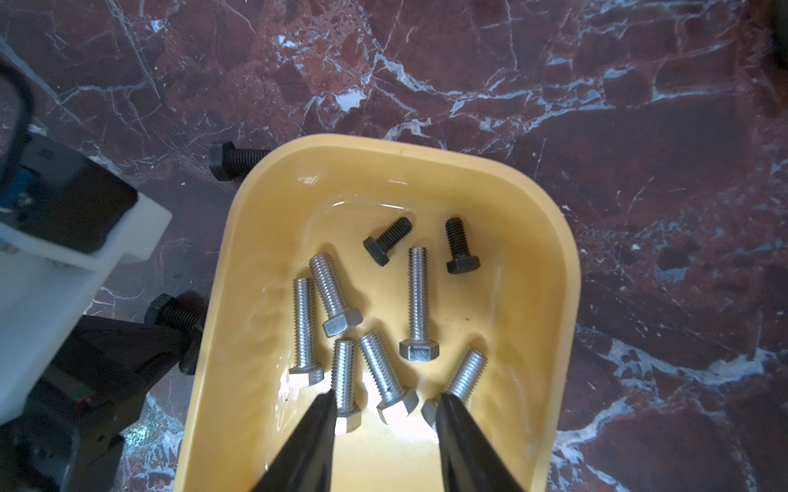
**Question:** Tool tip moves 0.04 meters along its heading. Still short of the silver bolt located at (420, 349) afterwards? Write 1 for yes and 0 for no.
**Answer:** 1

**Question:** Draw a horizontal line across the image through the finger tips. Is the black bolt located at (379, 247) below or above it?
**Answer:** In the image, the black bolt located at (379, 247) is above the finger tips.

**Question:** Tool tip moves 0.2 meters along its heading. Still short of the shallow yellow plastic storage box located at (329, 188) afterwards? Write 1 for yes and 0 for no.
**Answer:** 0

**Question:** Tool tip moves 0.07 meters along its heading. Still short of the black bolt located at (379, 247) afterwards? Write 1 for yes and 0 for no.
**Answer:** 1

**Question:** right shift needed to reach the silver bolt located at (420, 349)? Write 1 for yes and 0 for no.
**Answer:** 1

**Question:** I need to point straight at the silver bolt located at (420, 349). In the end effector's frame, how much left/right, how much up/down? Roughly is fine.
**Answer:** Shift 2 centimeters to the right and 4 centimeters down.

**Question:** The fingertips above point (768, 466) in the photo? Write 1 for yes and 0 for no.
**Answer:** 1.

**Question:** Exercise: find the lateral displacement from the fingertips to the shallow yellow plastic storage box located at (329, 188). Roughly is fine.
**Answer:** 4 centimeters to the left, more or less.

